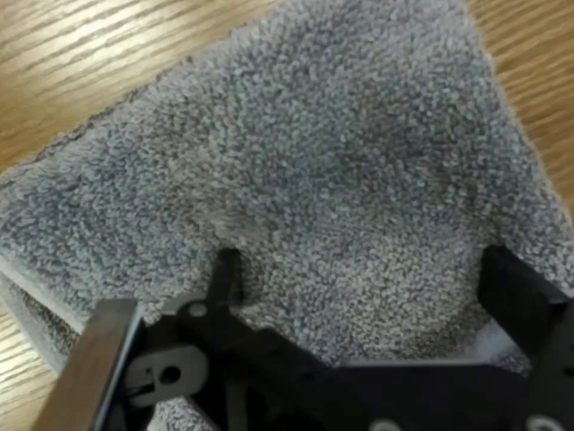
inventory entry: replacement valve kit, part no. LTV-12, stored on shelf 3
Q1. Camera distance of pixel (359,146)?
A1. 6.0 inches

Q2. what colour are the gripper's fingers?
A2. mostly black

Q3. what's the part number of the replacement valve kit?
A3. the part number is LTV-12.

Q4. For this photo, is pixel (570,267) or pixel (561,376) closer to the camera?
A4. Pixel (561,376)

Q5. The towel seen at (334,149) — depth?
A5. 6.0 inches

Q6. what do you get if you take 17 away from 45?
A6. 45 minus 17 is 28.

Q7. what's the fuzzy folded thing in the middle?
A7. a folded towel

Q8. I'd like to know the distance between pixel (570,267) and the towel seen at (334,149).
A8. 3.9 inches

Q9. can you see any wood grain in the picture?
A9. yes, the surface underneath has a wood grain.

